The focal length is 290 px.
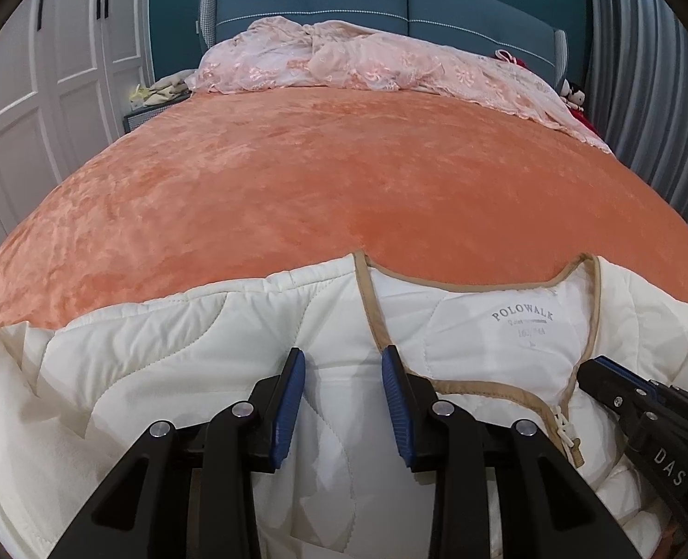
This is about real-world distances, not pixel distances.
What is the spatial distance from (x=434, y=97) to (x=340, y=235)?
30.75 inches

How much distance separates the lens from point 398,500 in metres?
0.076

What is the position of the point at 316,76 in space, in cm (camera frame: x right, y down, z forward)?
(-8.5, -62.5, 71.2)

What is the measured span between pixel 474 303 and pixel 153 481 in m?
0.155

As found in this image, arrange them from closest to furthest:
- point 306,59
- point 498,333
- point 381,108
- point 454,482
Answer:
point 454,482, point 498,333, point 381,108, point 306,59

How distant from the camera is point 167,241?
6.75 inches

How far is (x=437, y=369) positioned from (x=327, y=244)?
3.87 inches

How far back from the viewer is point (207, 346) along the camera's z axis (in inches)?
4.46

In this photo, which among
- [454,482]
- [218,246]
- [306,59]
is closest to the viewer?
[454,482]

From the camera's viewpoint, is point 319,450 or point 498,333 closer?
point 319,450

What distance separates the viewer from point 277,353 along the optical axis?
0.118 m

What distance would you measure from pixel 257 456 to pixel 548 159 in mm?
557

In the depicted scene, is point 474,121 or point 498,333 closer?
point 498,333

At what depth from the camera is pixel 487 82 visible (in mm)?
759

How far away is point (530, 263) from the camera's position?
168 mm

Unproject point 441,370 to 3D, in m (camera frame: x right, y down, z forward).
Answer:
(0.042, 0.039, 0.114)

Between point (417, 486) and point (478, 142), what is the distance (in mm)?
444

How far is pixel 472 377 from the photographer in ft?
0.362

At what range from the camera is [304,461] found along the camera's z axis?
0.087 metres

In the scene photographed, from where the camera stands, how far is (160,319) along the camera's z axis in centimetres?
12.0

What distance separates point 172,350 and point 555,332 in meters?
0.198

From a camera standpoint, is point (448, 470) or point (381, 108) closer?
point (448, 470)

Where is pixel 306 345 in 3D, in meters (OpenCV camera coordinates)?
(-0.017, 0.029, 0.123)
